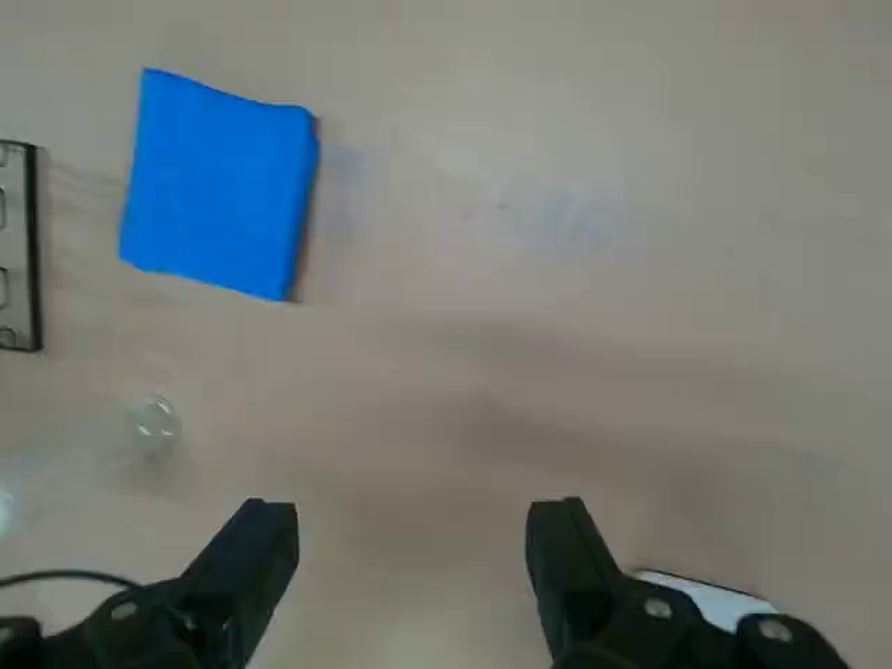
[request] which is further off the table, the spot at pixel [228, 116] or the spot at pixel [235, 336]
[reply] The spot at pixel [228, 116].
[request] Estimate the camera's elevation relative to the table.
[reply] Approx. 520 millimeters.
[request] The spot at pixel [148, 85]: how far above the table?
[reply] Approx. 36 millimeters.
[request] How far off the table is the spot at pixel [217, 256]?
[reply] Approx. 36 millimeters.
